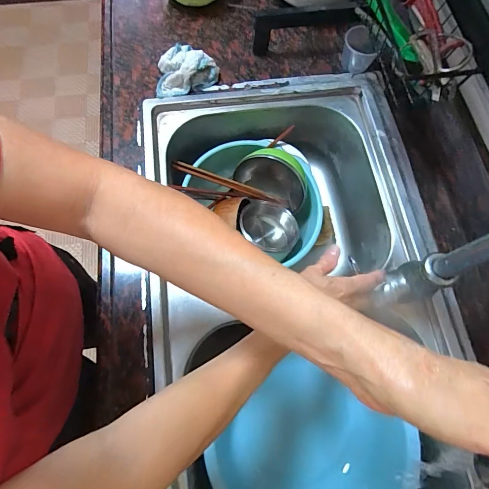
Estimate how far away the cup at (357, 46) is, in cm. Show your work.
Endpoints: (359, 24), (359, 74)
Physical size: about 9.2 cm
Size in the image = 74 - 24 = 50 px
Focal length: about 340 px
Depth = focal length * physical size / size in the image = 340 * 9.2 / 50 = 62.6 cm
